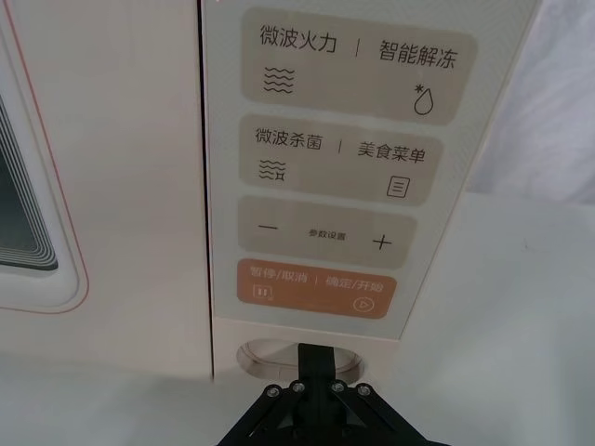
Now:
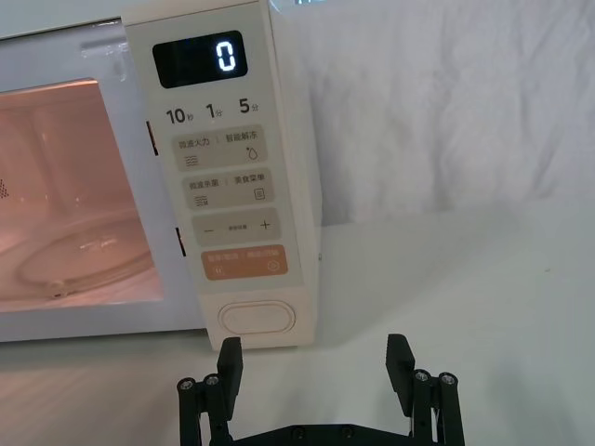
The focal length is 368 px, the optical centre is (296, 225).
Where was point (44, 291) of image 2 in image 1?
out of view
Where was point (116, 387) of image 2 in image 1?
[48, 417]
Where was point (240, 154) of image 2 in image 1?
[396, 96]
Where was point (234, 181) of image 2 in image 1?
[357, 150]
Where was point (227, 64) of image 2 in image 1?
out of view
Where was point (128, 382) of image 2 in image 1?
[70, 408]
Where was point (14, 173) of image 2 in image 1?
out of view
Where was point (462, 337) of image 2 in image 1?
[564, 419]
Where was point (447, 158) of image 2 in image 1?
[514, 128]
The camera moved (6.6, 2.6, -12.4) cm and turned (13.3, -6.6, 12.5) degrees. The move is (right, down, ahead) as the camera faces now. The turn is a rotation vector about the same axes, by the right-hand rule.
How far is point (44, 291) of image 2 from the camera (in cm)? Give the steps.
Match in image 1: out of view, so can't triangulate
Depth by eye ≈ 35.4 cm
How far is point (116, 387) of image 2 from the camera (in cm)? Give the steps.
Match in image 1: (48, 417)
Lens distortion: small
With the camera's turn undone = (48, 417) rotated by (-13.3, 6.6, -12.5) degrees = (128, 578)
Parallax in y = 578 - 387 = 191 px
Pixels from centre = 578 - 225 = 353 px
Depth = (focal length * move down - pixels from centre * move ahead) / parallax = (368 * 2.6 - 353 * (-12.4)) / 191 = (956.8 - (-4377.2)) / 191 = 5334 / 191 = 27.9 cm
